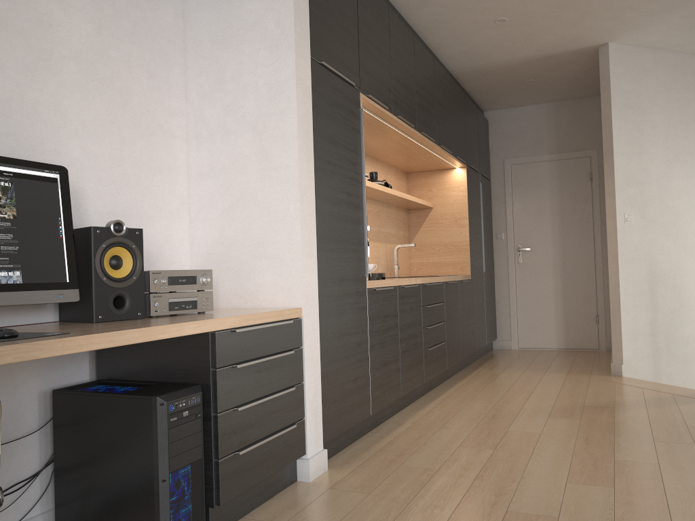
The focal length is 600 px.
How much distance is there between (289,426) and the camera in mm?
2477

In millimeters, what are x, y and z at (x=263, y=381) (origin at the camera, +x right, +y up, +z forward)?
(-322, -466, 2313)

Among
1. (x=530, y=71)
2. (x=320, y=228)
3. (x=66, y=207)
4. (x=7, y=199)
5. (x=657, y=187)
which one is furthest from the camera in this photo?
(x=530, y=71)

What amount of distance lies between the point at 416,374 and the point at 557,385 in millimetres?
1236

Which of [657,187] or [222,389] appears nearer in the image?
[222,389]

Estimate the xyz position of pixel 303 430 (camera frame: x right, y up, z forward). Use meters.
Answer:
(-0.19, -0.73, 2.58)

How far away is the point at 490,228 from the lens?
6.68 metres

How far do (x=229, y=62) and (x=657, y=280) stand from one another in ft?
13.0

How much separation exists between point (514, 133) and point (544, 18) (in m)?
2.43

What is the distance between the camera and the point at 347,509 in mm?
2271

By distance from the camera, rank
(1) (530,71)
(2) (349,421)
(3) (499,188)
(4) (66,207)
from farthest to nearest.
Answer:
(3) (499,188) > (1) (530,71) > (2) (349,421) > (4) (66,207)

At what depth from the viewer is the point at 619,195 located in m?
4.86

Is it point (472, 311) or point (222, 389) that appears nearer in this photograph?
point (222, 389)

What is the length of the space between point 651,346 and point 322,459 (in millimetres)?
3428

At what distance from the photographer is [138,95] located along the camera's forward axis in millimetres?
2597

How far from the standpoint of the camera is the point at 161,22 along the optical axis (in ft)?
9.02

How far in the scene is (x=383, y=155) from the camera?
5.03 metres

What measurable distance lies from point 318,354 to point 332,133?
108cm

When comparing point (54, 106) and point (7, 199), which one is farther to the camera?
point (54, 106)

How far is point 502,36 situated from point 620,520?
3.72 meters

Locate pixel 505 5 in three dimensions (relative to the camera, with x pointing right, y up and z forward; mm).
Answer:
(1084, 1751, 4136)

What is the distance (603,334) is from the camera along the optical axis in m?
6.33

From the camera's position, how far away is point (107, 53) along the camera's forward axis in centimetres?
244
